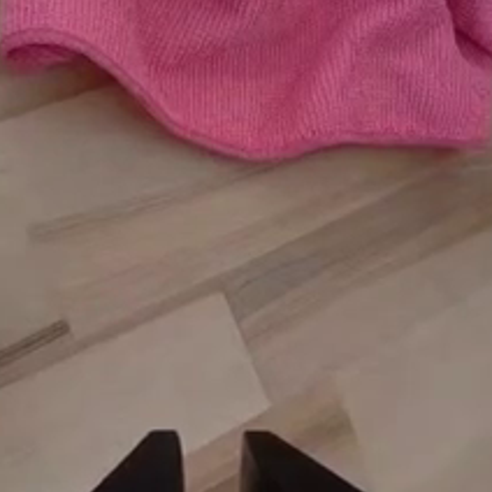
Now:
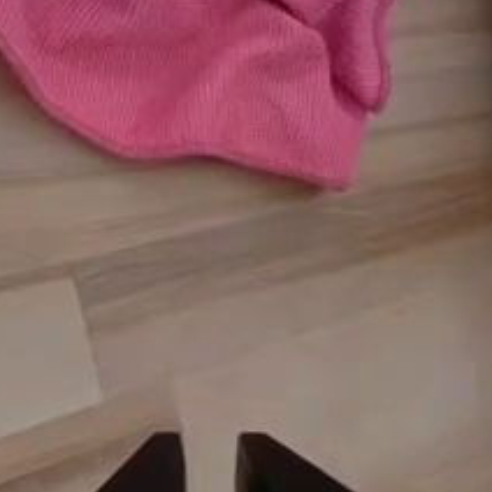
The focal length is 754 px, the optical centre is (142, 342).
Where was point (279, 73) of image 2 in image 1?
[400, 41]
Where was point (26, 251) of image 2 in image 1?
[174, 274]
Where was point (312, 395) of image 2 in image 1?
[476, 364]
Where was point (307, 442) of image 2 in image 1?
[478, 412]
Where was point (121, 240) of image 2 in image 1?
[263, 243]
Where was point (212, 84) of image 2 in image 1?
[333, 69]
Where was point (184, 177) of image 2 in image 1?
[315, 167]
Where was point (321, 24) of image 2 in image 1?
out of view
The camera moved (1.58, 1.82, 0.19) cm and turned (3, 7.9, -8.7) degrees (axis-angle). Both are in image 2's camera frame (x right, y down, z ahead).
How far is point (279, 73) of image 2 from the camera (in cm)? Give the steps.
Match in image 1: (400, 41)
Lens distortion: small
Without the rotation = (400, 41) rotated by (-3, -7.9, 8.7) degrees = (322, 129)
Disparity in y = 129 - 73 = 56 px
Pixels from centre = 129 - 342 = -213 px
Depth = (focal length * move down - pixels from centre * move ahead) / disparity = (754 * 1.82 - (-213) * 0.19) / 56 = (1372.28 - (-40.47)) / 56 = 1412.75 / 56 = 25.2 cm
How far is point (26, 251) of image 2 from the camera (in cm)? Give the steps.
Match in image 1: (174, 274)
Lens distortion: small
Without the rotation = (174, 274) rotated by (-3, -7.9, 8.7) degrees = (77, 311)
Disparity in y = 311 - 251 = 60 px
Pixels from centre = 311 - 342 = -31 px
Depth = (focal length * move down - pixels from centre * move ahead) / disparity = (754 * 1.82 - (-31) * 0.19) / 60 = (1372.28 - (-5.89)) / 60 = 1378.17 / 60 = 23.0 cm
